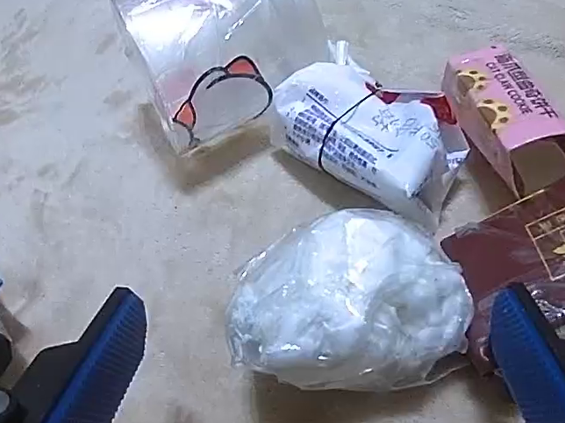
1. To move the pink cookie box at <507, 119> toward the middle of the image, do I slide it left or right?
Left
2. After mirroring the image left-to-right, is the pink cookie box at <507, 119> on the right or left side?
Left
